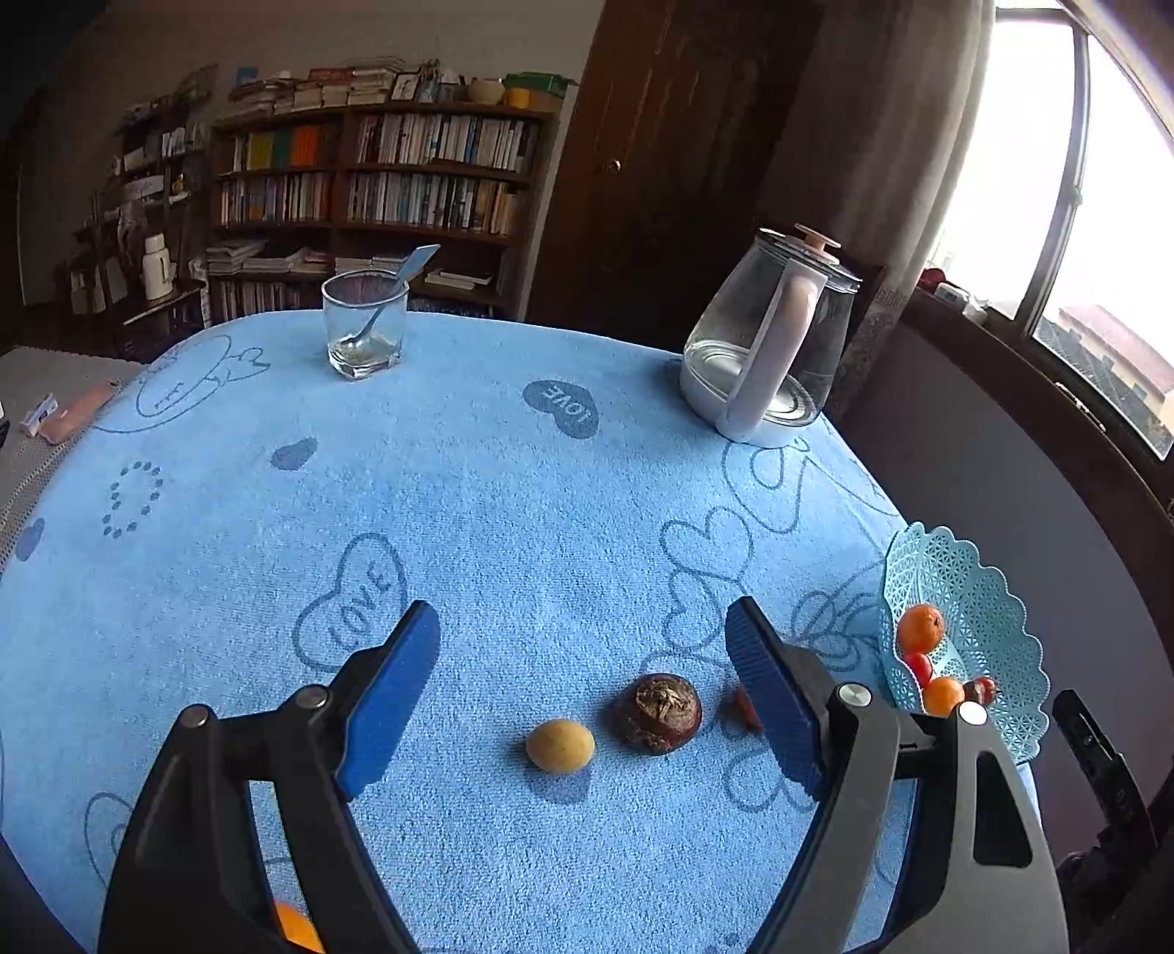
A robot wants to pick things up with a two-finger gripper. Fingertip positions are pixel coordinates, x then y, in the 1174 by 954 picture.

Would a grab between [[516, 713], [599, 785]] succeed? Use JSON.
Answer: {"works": true}

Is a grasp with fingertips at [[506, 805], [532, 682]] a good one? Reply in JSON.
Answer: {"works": false, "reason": "slips"}

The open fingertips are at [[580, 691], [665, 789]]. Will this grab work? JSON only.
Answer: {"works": false, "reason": "slips"}

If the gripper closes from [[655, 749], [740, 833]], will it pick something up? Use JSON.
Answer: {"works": false, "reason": "finger_hits_object"}

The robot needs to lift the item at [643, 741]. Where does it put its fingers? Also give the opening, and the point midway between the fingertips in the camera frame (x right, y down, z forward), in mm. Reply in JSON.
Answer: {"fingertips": [[616, 669], [694, 763]], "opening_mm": 62, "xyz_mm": [34, 110, 192]}

